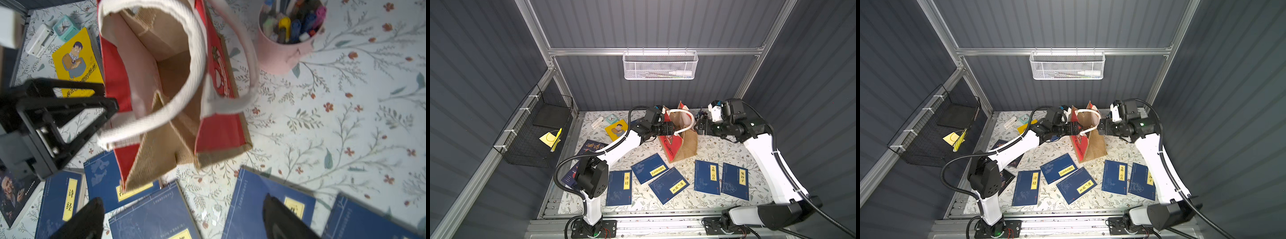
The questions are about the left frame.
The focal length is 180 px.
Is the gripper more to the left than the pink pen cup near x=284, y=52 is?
yep
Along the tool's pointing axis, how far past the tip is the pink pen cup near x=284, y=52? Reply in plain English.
The along-axis distance from the fingertips to the pink pen cup near x=284, y=52 works out to 231 millimeters.
